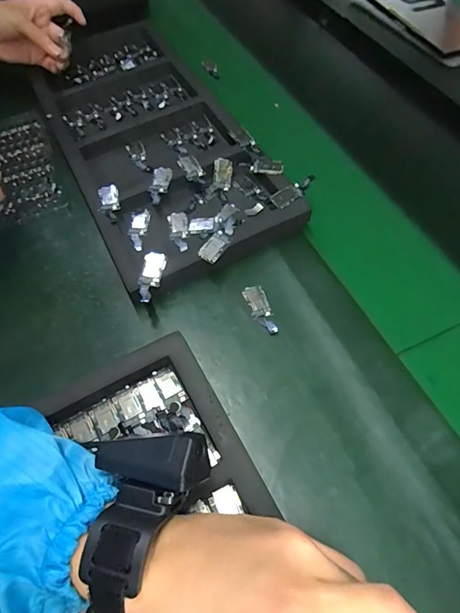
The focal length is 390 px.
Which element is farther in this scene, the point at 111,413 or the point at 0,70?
the point at 0,70

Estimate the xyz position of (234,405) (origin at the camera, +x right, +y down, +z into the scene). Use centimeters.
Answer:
(0.4, 9.2, 36.8)

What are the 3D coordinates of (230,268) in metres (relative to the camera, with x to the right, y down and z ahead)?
(0.000, -0.043, 0.443)

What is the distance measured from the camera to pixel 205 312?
16.43 inches

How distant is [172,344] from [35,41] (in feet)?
1.675

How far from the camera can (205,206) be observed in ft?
1.563

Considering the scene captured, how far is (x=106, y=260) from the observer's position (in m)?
0.451

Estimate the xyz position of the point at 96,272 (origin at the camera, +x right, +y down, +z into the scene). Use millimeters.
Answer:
(-154, -39, 447)

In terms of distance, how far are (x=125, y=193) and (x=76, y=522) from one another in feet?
1.174

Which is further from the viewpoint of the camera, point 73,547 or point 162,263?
point 162,263

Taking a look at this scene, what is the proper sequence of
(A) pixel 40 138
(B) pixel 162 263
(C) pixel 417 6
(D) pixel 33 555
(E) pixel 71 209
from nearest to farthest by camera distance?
(D) pixel 33 555, (B) pixel 162 263, (E) pixel 71 209, (A) pixel 40 138, (C) pixel 417 6

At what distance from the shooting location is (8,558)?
8.04 inches

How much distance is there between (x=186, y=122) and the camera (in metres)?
0.547

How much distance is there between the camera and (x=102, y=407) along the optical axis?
355 mm

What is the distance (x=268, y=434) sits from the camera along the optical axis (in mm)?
355

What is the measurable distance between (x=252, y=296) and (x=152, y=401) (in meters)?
0.151

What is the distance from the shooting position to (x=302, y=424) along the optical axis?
0.359m

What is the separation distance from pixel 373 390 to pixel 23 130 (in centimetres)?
59.0

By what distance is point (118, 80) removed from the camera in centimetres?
59.8

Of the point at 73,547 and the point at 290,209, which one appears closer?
the point at 73,547

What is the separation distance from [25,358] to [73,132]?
1.095 feet

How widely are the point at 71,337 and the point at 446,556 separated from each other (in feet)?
1.276

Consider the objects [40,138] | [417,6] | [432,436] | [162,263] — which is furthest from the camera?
[417,6]
